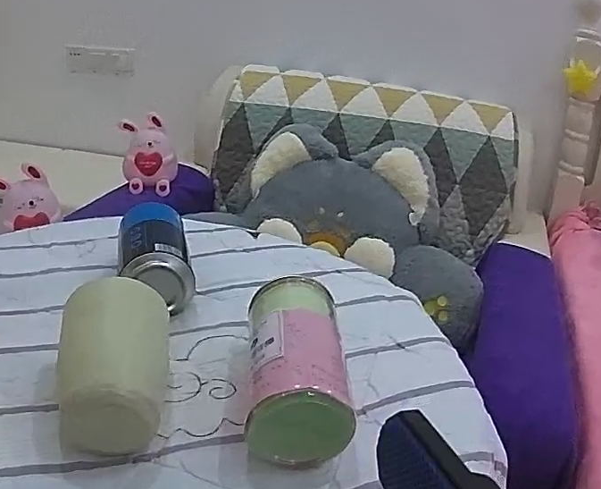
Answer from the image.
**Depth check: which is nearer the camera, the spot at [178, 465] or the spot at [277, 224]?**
spot at [178, 465]

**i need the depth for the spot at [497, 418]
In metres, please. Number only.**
0.618

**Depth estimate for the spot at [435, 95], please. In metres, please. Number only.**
1.180

